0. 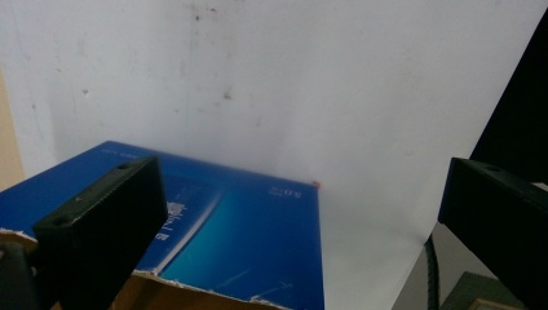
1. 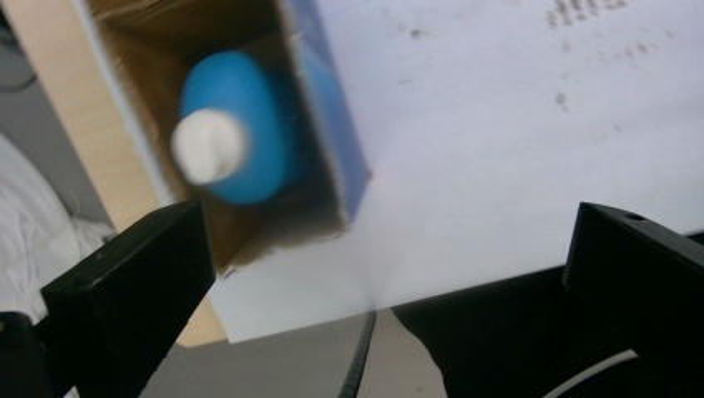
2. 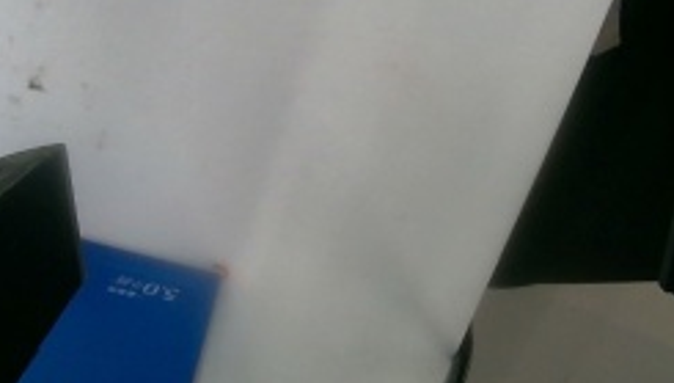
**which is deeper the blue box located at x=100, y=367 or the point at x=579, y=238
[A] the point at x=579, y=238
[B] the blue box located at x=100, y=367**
[A] the point at x=579, y=238

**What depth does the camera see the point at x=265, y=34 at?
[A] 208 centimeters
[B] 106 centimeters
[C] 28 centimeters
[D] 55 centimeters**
[C] 28 centimeters

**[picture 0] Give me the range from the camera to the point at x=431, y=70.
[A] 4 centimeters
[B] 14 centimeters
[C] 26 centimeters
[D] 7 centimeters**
[C] 26 centimeters

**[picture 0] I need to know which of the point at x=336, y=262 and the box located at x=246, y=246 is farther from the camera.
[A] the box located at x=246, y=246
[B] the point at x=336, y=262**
[B] the point at x=336, y=262

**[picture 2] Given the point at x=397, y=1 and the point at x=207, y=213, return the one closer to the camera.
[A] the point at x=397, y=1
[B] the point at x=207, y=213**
[A] the point at x=397, y=1

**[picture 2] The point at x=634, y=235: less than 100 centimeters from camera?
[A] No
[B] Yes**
[B] Yes

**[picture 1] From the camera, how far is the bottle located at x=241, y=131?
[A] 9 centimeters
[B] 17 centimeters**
[B] 17 centimeters

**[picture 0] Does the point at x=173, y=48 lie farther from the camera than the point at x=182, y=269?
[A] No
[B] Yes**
[B] Yes

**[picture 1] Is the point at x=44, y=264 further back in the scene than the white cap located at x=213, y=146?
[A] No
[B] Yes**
[B] Yes

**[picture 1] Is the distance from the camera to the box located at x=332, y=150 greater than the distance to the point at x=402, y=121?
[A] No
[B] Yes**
[A] No

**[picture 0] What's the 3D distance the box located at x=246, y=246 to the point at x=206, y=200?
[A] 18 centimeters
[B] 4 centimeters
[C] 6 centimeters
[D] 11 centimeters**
[C] 6 centimeters

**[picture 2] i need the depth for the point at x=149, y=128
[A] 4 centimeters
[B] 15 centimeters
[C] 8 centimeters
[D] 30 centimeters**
[D] 30 centimeters

